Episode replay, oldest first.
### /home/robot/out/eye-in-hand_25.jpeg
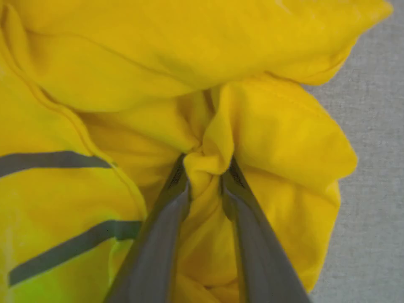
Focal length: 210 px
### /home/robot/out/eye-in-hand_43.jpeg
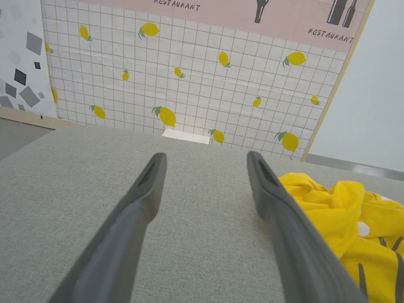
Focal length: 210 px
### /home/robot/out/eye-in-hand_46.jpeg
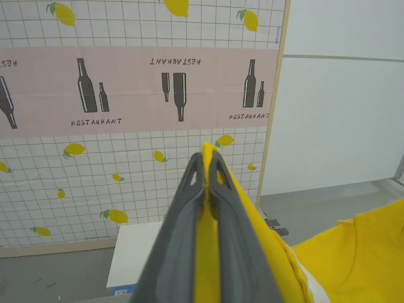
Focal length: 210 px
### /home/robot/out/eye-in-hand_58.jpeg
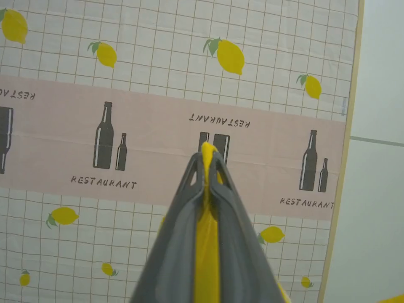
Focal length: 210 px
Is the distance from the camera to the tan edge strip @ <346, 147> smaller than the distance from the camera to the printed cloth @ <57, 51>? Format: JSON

{"estimate": false}

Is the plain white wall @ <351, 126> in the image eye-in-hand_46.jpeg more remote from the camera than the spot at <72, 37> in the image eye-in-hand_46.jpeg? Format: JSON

{"estimate": true}

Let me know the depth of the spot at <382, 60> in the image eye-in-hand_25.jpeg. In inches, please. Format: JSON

{"estimate_in": 3.9}

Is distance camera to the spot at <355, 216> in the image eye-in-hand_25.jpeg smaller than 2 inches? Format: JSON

{"estimate": false}

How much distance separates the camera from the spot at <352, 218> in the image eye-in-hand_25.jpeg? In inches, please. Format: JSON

{"estimate_in": 4.4}

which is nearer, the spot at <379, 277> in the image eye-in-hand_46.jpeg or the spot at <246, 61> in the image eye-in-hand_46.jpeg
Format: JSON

{"estimate": "spot at <379, 277> in the image eye-in-hand_46.jpeg"}

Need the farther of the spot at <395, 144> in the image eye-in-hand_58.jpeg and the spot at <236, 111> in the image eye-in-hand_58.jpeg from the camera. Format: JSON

{"estimate": "spot at <395, 144> in the image eye-in-hand_58.jpeg"}

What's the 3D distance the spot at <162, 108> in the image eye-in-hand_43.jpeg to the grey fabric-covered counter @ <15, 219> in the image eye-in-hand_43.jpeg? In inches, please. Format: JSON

{"estimate_in": 29.8}

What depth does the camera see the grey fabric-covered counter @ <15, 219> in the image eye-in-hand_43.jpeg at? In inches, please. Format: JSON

{"estimate_in": 9.0}

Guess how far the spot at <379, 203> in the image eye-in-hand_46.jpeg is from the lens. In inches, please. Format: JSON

{"estimate_in": 52.1}

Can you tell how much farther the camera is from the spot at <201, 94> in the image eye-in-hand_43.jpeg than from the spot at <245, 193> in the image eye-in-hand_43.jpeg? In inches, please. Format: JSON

{"estimate_in": 22.0}

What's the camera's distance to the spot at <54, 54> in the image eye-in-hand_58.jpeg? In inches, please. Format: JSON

{"estimate_in": 19.8}

